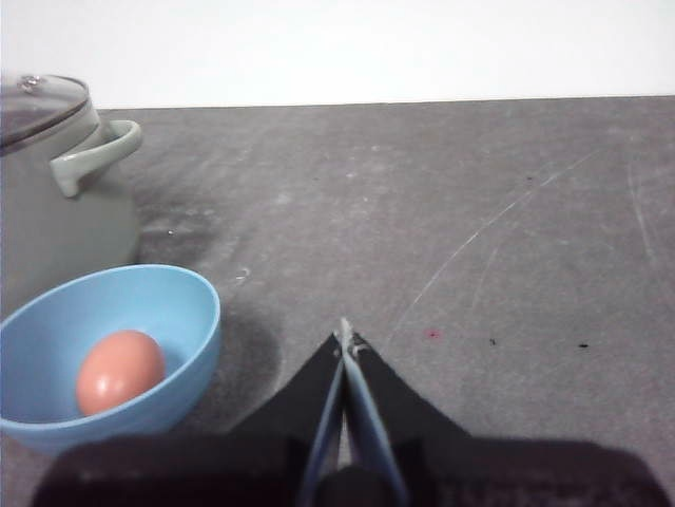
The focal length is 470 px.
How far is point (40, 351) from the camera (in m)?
0.27
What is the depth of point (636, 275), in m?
0.34
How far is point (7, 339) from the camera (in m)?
0.26
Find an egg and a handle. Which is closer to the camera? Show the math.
Egg: pixel (121, 370), depth ≈ 25.2 cm
Handle: pixel (96, 155), depth ≈ 28.9 cm
Depths: 25.2 < 28.9
Closer to the camera: egg
